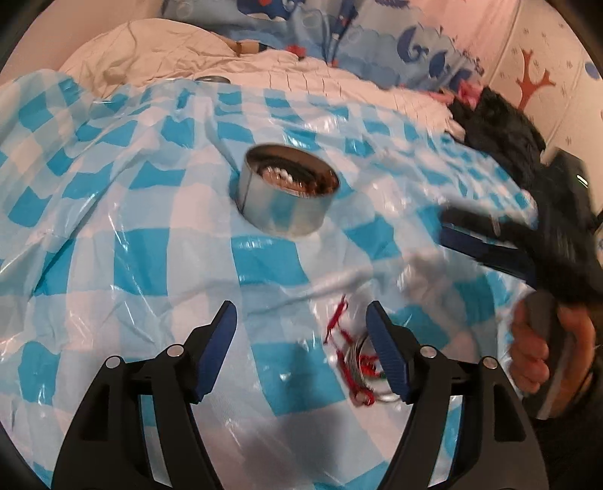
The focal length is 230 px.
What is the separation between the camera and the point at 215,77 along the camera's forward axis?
1.595 feet

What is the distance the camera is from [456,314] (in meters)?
0.19

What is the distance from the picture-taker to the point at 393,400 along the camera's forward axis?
0.447 ft

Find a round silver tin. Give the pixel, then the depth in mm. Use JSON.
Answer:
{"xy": [290, 192], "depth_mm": 188}

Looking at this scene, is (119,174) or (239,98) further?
(239,98)

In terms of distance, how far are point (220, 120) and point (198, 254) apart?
23.6 centimetres

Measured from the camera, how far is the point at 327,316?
0.590 ft

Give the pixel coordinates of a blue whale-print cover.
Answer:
(415, 42)

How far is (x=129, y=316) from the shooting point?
135 millimetres

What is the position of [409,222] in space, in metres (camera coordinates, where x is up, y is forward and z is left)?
(0.028, 0.251, -0.129)

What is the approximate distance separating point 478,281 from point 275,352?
0.23 metres

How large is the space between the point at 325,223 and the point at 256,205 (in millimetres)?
77

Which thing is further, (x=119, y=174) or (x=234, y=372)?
(x=119, y=174)

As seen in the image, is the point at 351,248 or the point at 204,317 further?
the point at 351,248

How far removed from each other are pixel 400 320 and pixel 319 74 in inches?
33.78

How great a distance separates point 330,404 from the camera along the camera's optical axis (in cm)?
12.9

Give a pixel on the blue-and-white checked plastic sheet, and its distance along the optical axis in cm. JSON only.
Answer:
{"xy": [143, 256], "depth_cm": 15.6}

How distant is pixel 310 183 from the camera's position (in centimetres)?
25.6

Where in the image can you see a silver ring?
[354, 362]

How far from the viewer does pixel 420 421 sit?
0.137 ft

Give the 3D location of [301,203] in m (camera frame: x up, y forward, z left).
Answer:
(0.036, 0.196, -0.002)
